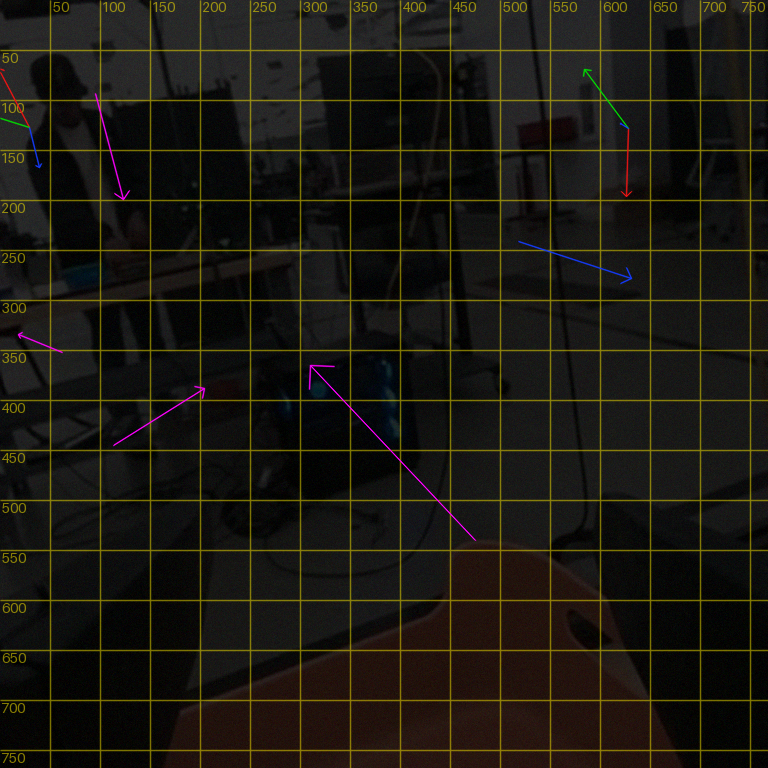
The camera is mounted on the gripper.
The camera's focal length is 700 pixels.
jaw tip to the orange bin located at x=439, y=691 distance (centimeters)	24.4
